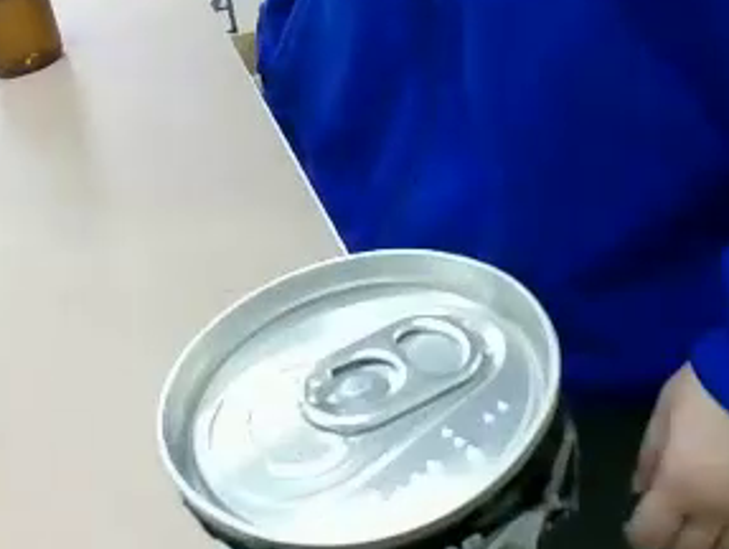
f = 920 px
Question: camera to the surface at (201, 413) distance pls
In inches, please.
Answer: 4.5 inches

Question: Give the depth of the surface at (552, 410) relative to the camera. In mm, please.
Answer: 102 millimetres

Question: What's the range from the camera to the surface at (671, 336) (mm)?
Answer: 420 millimetres

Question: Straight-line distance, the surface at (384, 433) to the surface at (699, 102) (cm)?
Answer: 30.0 centimetres

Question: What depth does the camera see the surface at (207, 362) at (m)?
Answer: 0.121 metres

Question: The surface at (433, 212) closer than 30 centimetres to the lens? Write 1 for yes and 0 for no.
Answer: 0

